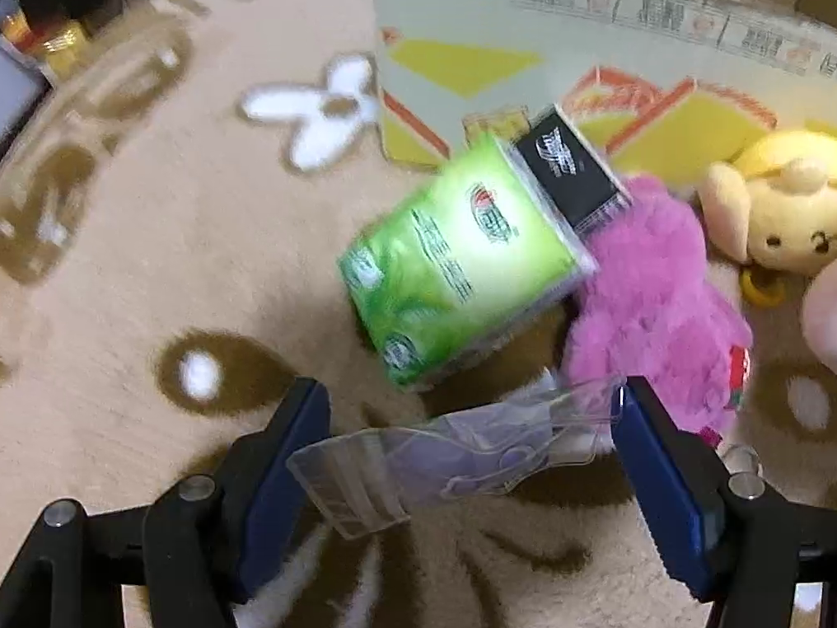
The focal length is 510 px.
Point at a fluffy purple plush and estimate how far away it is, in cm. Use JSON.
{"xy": [652, 310], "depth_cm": 16.0}
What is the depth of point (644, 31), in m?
0.159
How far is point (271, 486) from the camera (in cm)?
7.7
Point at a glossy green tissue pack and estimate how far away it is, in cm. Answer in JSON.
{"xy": [462, 260], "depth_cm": 15.3}
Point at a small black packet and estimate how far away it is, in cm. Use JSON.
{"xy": [565, 166], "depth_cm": 17.4}
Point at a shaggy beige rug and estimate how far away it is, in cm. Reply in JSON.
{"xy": [91, 293], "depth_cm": 18.8}
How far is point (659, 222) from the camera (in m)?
0.172
